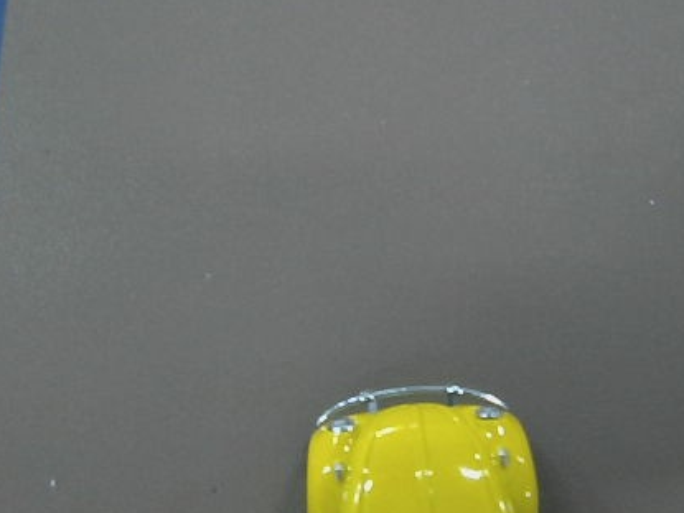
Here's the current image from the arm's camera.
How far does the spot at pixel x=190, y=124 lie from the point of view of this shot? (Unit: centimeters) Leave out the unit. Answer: 21.0
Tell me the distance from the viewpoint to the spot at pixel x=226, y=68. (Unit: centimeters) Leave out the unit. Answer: 21.5
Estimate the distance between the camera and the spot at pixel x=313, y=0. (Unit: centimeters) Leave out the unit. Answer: 22.2
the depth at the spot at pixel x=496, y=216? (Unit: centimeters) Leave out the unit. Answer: 19.9
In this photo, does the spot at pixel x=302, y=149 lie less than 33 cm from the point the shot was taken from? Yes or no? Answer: yes
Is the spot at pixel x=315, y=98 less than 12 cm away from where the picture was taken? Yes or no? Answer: no
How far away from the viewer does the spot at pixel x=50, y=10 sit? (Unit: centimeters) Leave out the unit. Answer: 22.2
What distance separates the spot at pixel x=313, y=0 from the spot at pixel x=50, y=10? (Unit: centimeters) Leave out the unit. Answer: 7.2
